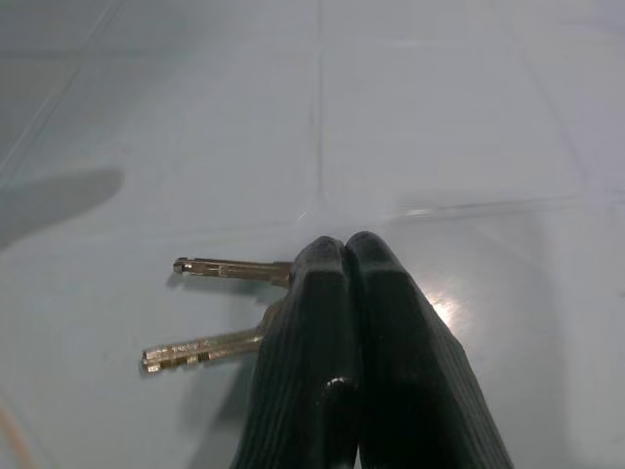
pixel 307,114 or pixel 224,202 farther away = pixel 307,114
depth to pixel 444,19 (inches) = 8.9
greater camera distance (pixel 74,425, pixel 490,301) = pixel 490,301
